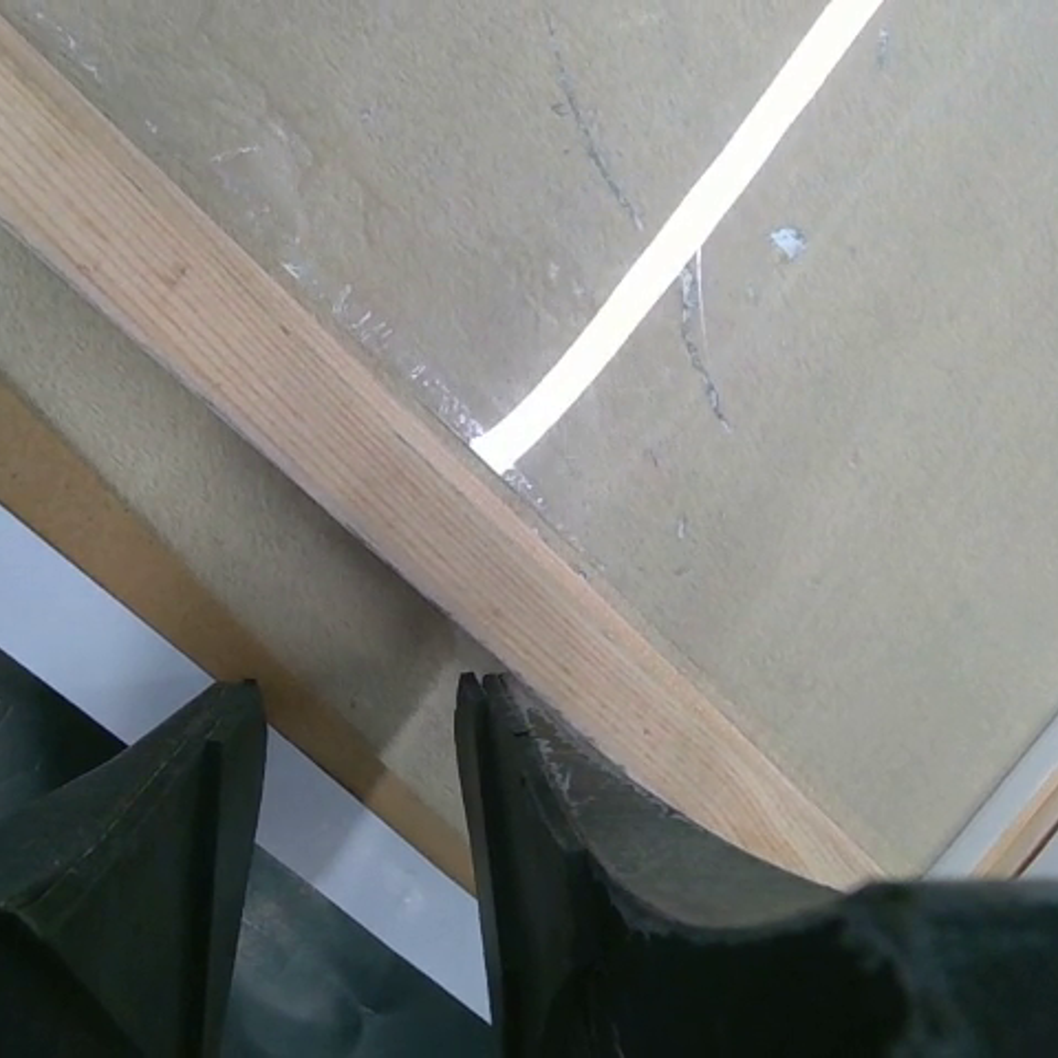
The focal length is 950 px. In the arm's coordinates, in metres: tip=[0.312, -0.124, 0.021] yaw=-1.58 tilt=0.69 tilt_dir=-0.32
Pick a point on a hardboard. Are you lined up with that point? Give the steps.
Hardboard: at (1015, 358)
Spot straight below the gripper: (353, 677)
Offset right in the picture ≈ 0.133 m
Offset up in the picture ≈ 0.053 m
Picture right, in the arm's axes = (cos(yaw), sin(yaw)) = (cos(-1.58), sin(-1.58)) = (-0.009, -1.000)
Picture up, in the arm's axes = (-sin(yaw), cos(yaw)) = (1.000, -0.009)
Move = offset right · picture right + offset up · picture up = 0.133 · (-0.009, -1.000) + 0.053 · (1.000, -0.009) = (0.052, -0.133) m
Target = tip + move = (0.312, -0.124) + (0.052, -0.133) = (0.364, -0.257) m
Length of the move = √(0.052² + (-0.133)²) = 0.143 m
Lined up (within 0.02 m)? 0.143 ≥ 0.02, so no
